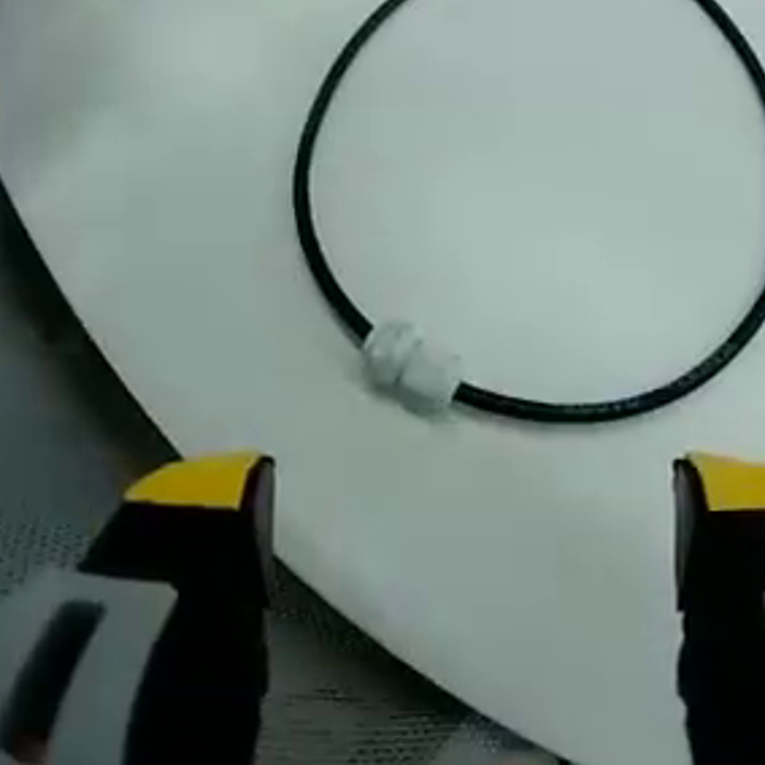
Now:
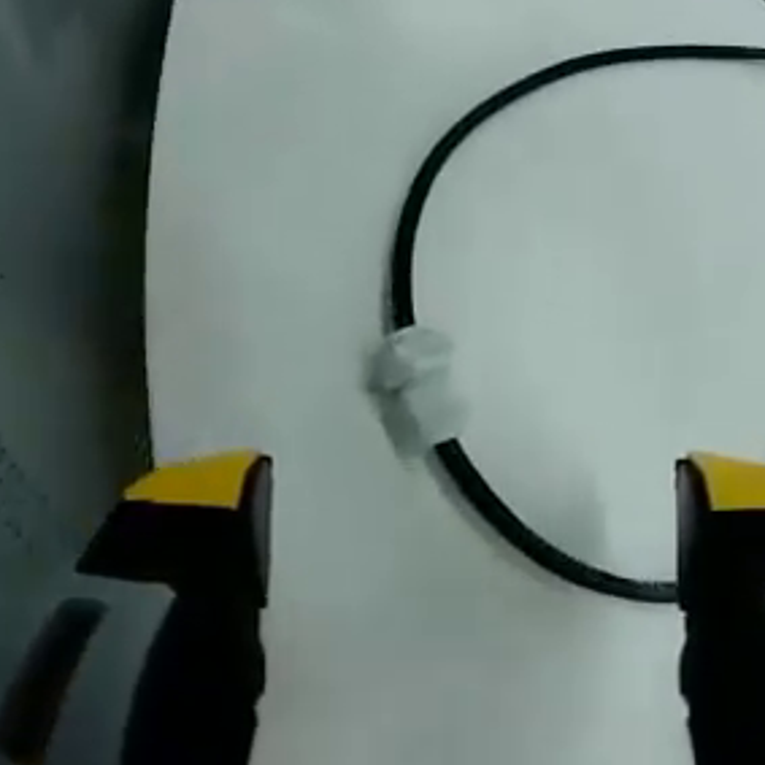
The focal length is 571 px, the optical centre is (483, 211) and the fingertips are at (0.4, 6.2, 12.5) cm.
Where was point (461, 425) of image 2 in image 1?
[459, 370]
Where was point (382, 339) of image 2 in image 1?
[359, 352]
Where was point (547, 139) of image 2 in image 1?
[377, 110]
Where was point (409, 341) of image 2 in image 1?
[379, 341]
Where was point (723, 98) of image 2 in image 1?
out of view
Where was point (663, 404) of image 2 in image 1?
[599, 258]
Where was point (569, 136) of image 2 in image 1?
[392, 96]
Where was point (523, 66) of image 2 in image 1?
[320, 72]
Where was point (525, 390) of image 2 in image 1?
[485, 312]
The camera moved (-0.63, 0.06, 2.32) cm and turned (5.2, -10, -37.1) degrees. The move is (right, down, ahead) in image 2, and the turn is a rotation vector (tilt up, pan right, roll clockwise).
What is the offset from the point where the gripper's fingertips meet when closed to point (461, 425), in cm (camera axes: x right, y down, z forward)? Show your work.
Match in image 1: (459, 370)
Lens distortion: too large to triangulate
Estimated depth ≈ 15.1 cm
Right of the camera ≈ -0.6 cm
Down from the camera ≈ 6.0 cm
From the fingertips = (right, down, depth) - fingertips = (-0.6, 6.0, 15.1) - (0.4, 6.2, 12.5) = (-1.0, -0.2, 2.6) cm
Is that point where the fingertips would close? no
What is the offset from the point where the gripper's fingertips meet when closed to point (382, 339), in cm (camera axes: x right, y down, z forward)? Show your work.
Match in image 1: (359, 352)
Lens distortion: too large to triangulate
Estimated depth ≈ 16.5 cm
Right of the camera = (x - centre x) × depth / focal length = (382 - 483) × 16.5 / 571 = -2.9 cm
Down from the camera = (y - centre y) × depth / focal length = (339 - 211) × 16.5 / 571 = 3.7 cm
From the fingertips = (right, down, depth) - fingertips = (-2.9, 3.7, 16.5) - (0.4, 6.2, 12.5) = (-3.3, -2.5, 4.0) cm
Is that point where the fingertips would close? no
